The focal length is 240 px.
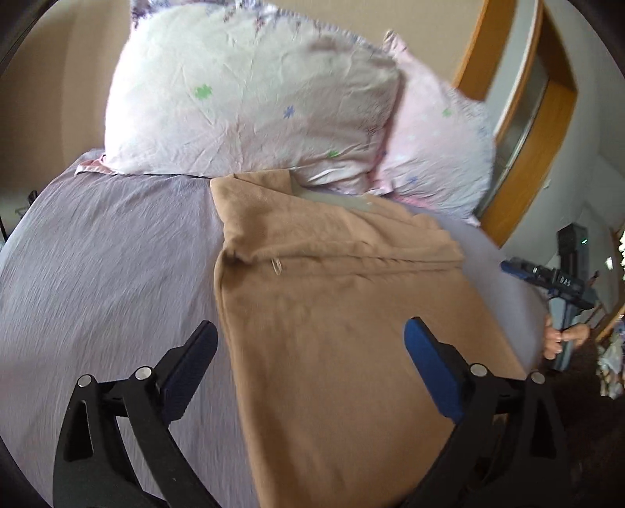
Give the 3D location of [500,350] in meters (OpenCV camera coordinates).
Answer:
(0.277, 0.136, 0.252)

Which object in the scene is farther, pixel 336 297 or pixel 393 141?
pixel 393 141

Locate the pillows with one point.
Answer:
[250,102]

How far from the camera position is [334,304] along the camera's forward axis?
0.231m

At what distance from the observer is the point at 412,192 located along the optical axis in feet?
1.754

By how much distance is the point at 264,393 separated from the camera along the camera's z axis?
0.473 feet

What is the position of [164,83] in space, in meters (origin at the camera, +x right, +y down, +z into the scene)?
(-0.210, -0.251, 0.239)

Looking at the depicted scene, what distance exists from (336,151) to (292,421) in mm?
402

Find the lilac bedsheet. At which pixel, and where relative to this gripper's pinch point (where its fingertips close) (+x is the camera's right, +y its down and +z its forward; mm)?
(106, 254), offset (-199, -37, 47)

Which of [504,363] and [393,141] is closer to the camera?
[504,363]

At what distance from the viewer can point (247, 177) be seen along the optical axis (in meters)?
0.338

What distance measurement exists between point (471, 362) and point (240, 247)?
29.1 cm

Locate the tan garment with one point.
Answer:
[336, 313]

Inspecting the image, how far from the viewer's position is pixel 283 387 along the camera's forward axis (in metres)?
0.153

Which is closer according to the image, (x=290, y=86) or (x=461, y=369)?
(x=461, y=369)

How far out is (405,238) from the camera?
38.8cm

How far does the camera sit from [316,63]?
30.3 cm

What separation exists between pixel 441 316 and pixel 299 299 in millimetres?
186

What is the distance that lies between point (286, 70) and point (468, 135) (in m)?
0.471

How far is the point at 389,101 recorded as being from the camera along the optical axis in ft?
1.338
